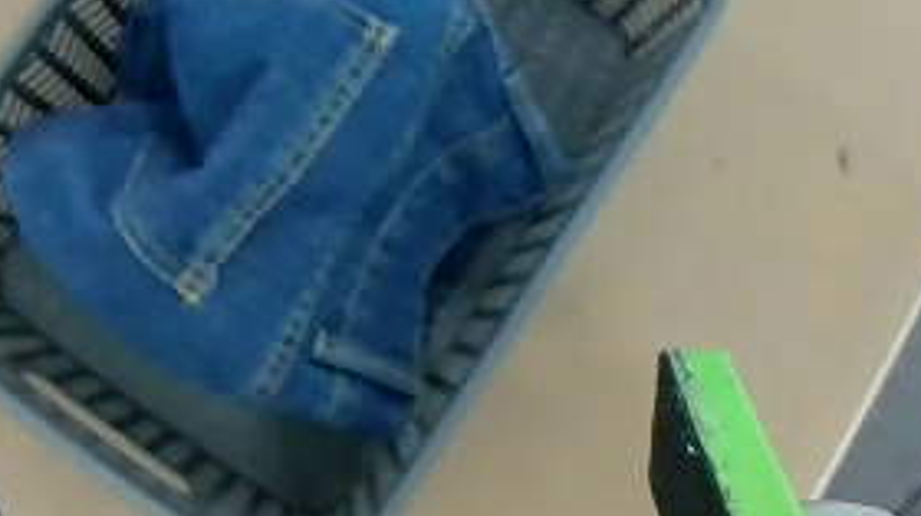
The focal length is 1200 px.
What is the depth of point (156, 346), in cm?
41.8
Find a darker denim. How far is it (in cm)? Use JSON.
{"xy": [323, 113], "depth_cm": 42.1}
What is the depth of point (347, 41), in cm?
43.8
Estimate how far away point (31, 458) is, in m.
0.514
